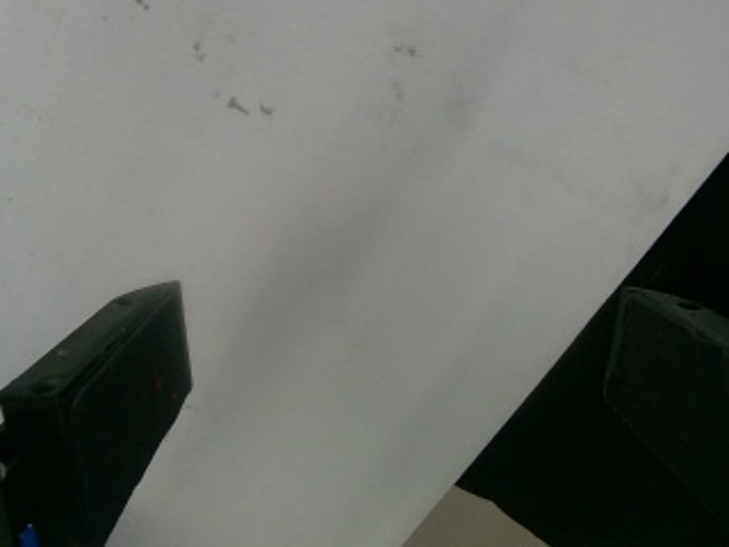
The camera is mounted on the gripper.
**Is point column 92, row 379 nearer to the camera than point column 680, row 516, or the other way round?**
Point column 92, row 379.

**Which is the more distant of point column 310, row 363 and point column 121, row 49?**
Point column 310, row 363.

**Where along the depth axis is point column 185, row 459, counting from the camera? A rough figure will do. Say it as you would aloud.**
Twenty-four centimetres.

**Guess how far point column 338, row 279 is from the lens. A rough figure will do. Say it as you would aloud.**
Twenty-two centimetres.

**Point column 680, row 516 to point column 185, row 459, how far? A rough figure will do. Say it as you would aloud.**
Thirty-seven centimetres.

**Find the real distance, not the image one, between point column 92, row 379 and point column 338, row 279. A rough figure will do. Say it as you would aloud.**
Sixteen centimetres.

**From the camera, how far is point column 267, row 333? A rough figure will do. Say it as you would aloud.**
Twenty-two centimetres.

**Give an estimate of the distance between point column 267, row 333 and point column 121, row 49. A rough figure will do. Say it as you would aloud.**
Thirteen centimetres.

